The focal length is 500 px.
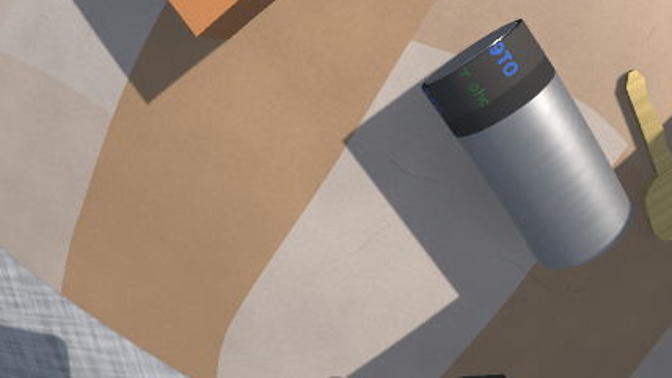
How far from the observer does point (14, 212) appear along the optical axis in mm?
132

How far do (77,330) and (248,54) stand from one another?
0.340 feet

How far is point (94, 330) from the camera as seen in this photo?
141mm

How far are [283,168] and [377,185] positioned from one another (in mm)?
23

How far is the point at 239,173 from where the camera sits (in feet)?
0.40

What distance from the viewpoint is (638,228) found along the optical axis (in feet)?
0.39

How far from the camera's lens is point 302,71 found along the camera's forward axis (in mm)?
114

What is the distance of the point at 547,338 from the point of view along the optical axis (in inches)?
5.05

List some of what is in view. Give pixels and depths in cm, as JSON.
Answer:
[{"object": "key", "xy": [669, 176], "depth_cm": 11.0}, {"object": "battery", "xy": [533, 146], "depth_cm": 8.9}]

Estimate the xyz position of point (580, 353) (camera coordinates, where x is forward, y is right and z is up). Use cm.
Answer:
(12.9, 7.1, -5.0)

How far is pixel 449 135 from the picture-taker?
0.379 feet

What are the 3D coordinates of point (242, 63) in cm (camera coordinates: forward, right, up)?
(11.5, -2.3, 3.0)

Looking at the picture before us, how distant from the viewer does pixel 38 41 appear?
117mm
